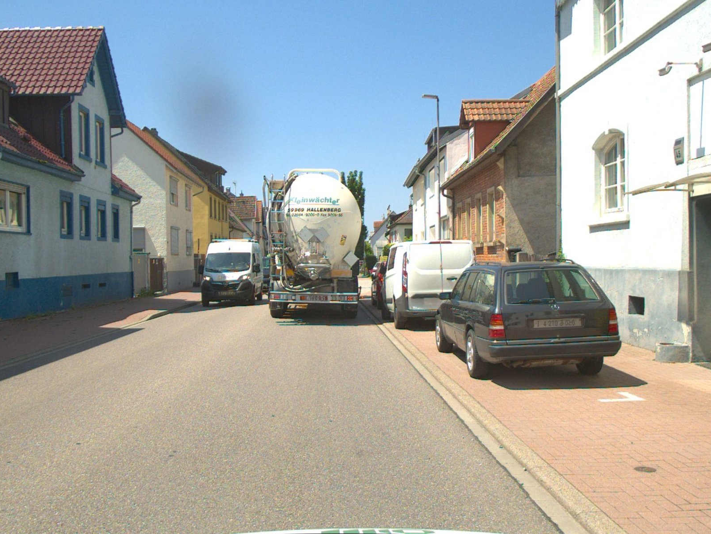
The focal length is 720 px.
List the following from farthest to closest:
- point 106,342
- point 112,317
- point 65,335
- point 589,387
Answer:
point 112,317 > point 65,335 > point 106,342 > point 589,387

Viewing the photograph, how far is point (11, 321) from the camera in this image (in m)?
19.1

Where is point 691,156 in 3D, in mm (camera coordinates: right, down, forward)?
(4799, -1502, 10343)

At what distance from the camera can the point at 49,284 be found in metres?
22.0

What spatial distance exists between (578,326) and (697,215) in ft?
10.0

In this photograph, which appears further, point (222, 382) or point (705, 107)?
point (705, 107)

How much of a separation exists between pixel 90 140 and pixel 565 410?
901 inches

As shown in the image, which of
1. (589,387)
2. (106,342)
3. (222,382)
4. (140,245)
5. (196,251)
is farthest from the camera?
(196,251)

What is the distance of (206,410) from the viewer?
7.45m

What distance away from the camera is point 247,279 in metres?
28.0

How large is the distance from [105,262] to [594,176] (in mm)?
19816

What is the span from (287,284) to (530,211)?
7795mm

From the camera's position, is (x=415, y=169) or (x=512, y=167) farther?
(x=415, y=169)

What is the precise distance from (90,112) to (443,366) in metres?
20.3

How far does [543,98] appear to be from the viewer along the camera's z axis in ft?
67.9

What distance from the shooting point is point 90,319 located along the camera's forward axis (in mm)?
20177

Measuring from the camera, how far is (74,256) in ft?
79.8

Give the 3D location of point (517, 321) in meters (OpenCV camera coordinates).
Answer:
(1.95, 0.62, 8.67)

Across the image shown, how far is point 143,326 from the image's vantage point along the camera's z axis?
1886 centimetres

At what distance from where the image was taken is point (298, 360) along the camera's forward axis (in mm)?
11436

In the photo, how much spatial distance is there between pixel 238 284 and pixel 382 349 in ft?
51.4

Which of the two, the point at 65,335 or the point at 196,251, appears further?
the point at 196,251

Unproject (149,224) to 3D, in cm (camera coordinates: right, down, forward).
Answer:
(-1132, -224, 3926)
